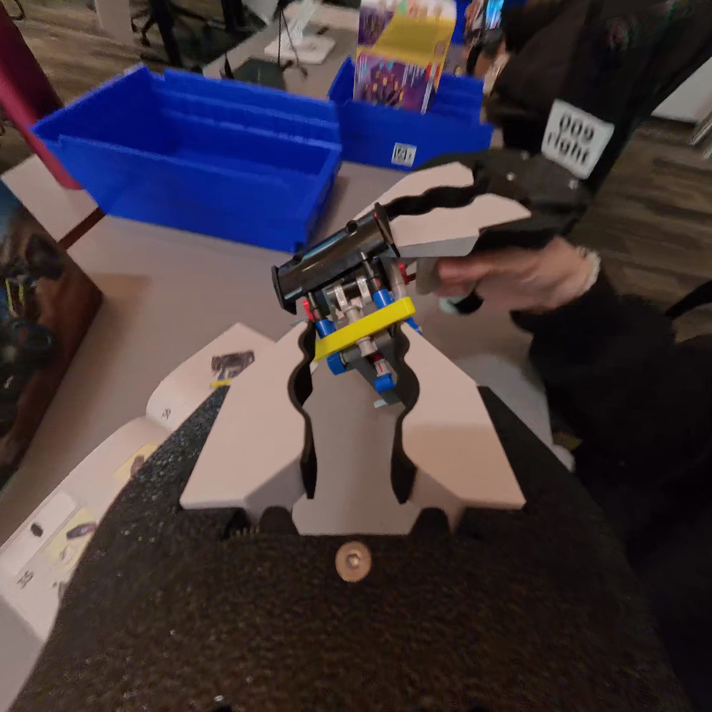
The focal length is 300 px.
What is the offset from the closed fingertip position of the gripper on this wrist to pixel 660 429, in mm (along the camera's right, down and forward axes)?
(265, 79, 107)

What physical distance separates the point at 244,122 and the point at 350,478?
51.9 centimetres

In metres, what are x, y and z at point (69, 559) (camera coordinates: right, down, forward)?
(-0.199, 0.141, 0.207)

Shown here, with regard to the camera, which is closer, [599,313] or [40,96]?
[599,313]

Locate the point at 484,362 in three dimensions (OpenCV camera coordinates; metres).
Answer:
(0.144, 0.007, 0.335)

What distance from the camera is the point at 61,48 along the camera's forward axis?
240.2 centimetres

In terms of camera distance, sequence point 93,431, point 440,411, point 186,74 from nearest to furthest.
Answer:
point 440,411 < point 93,431 < point 186,74

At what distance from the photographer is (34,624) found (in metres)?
0.19

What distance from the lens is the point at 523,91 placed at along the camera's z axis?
670 mm

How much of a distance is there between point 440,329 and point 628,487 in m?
0.23

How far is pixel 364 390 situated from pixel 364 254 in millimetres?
186

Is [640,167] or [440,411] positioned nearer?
[440,411]

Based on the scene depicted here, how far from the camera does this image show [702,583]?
207mm

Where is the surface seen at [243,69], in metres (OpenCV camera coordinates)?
(-0.286, -0.730, 0.761)

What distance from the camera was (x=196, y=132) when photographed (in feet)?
1.54

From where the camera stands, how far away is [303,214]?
0.36 meters

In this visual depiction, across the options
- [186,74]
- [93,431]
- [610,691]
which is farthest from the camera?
[186,74]

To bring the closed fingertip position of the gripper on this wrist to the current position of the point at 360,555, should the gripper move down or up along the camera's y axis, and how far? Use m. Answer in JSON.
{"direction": "down", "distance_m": 0.049}

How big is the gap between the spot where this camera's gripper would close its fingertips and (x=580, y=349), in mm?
225

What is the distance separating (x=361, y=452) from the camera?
27.1 cm

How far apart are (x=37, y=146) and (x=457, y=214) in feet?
1.77

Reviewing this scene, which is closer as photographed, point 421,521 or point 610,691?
point 610,691

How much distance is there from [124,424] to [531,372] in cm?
41.0

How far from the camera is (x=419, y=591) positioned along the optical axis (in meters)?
0.05

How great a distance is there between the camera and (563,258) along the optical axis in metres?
0.20

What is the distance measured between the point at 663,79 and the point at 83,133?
538 mm

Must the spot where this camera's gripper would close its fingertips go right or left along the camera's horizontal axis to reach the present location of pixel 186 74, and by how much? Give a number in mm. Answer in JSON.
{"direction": "left", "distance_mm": 237}
